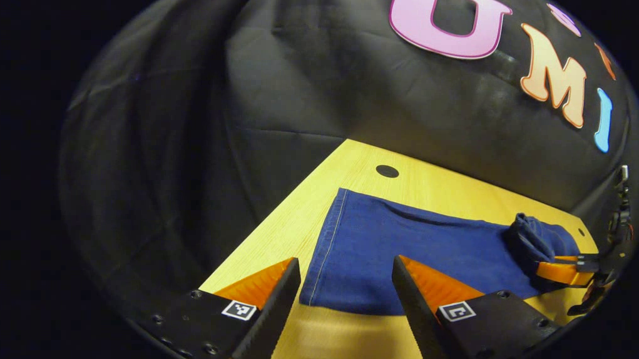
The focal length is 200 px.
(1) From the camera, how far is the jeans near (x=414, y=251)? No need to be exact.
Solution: ~21 centimeters
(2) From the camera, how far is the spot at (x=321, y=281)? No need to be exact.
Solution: ~17 centimeters
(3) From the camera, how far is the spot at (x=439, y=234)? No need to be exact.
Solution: ~24 centimeters
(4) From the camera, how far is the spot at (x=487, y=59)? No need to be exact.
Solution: ~24 centimeters
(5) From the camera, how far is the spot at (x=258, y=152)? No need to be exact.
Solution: ~58 centimeters
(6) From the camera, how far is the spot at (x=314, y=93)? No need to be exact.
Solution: ~47 centimeters
